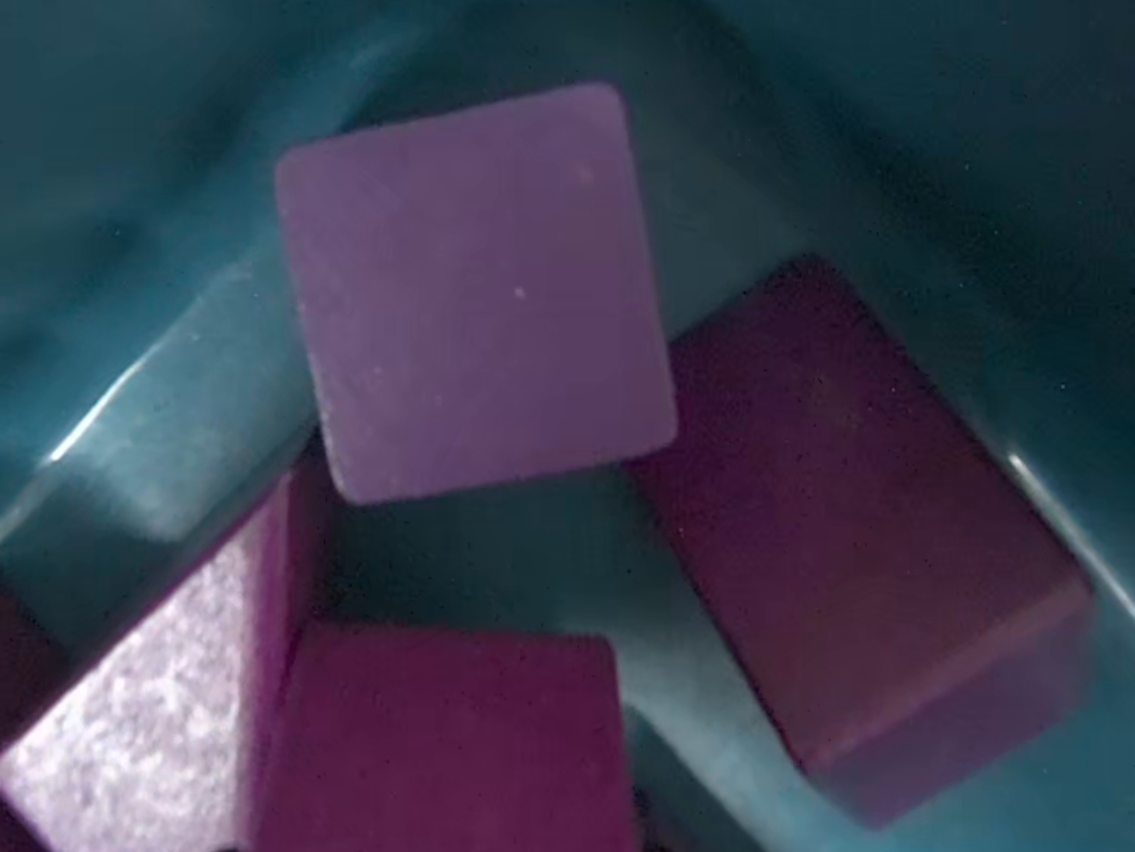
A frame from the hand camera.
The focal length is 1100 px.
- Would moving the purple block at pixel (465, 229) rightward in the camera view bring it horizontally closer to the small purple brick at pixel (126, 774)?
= no
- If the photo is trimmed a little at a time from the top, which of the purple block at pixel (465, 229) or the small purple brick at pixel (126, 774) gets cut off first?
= the purple block
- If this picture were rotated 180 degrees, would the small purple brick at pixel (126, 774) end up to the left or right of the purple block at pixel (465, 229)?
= right
